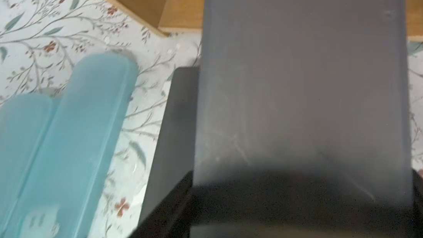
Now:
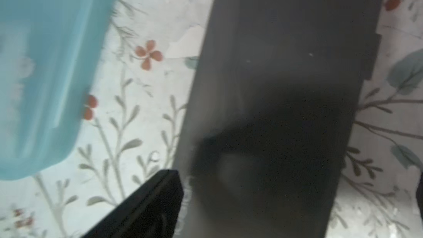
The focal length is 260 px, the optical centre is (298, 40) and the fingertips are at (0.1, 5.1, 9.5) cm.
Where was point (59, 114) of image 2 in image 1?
out of view
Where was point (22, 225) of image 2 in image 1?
out of view
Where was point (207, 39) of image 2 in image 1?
[148, 190]
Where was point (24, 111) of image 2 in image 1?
out of view
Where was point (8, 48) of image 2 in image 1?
[46, 221]
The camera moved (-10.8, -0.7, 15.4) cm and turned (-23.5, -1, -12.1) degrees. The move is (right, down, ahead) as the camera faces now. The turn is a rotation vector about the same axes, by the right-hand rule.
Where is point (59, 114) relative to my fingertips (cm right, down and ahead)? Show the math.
Same point in image 1: out of view, so can't triangulate
Depth by eye ≈ 13.1 cm
Right of the camera ≈ -12.1 cm
Down from the camera ≈ 3.5 cm
Offset = (right, down, depth) - fingertips = (-12.1, 3.5, 13.1) - (0.1, 5.1, 9.5) = (-12.2, -1.6, 3.6) cm
Would the fingertips close on that exact spot? no
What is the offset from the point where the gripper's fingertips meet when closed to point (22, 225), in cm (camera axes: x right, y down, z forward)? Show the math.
Same point in image 1: out of view, so can't triangulate
Depth by eye ≈ 14.6 cm
Right of the camera ≈ -15.5 cm
Down from the camera ≈ 9.8 cm
Offset = (right, down, depth) - fingertips = (-15.5, 9.8, 14.6) - (0.1, 5.1, 9.5) = (-15.6, 4.7, 5.1) cm
Would the fingertips close on that exact spot? no
